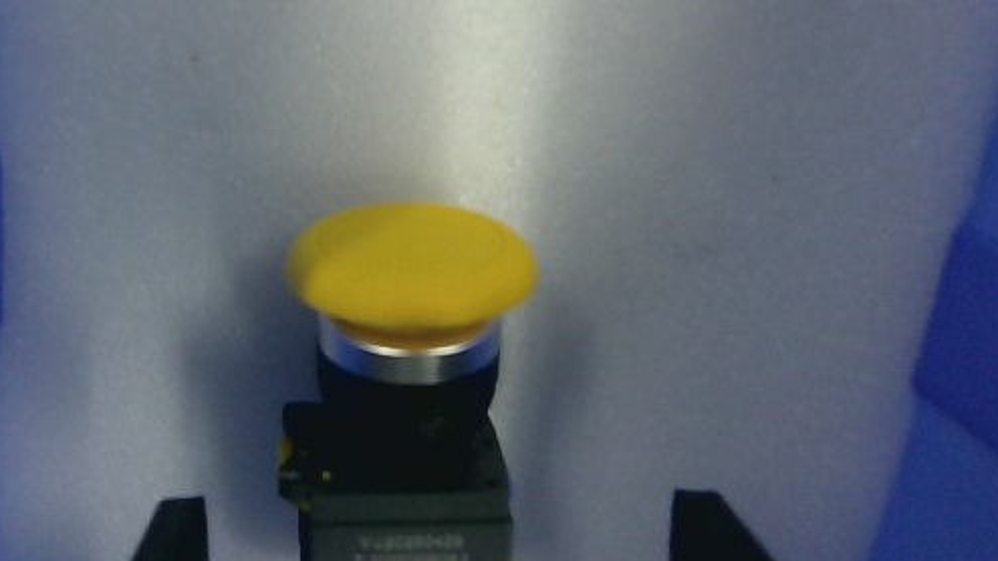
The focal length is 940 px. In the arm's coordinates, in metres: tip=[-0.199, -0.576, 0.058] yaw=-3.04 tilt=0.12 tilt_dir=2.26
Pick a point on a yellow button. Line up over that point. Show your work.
Yellow button: pixel (428, 273)
Spot straight below the gripper: (436, 531)
Offset right in the image ≈ 0.000 m
Offset up in the image ≈ 0.043 m
Image right, in the arm's axes = (cos(yaw), sin(yaw)) = (cos(-3.04), sin(-3.04)) = (-0.995, -0.101)
Image up, in the arm's axes = (-sin(yaw), cos(yaw)) = (0.101, -0.995)
Move = offset right · image right + offset up · image up = 0.000 · (-0.995, -0.101) + 0.043 · (0.101, -0.995) = (0.004, -0.043) m
New position = tip + move = (-0.199, -0.576) + (0.004, -0.043) = (-0.195, -0.619) m
Length of the move = √(0.004² + (-0.043)²) = 0.043 m
Already lined up (within 0.02 m)? 0.043 ≥ 0.02, so no
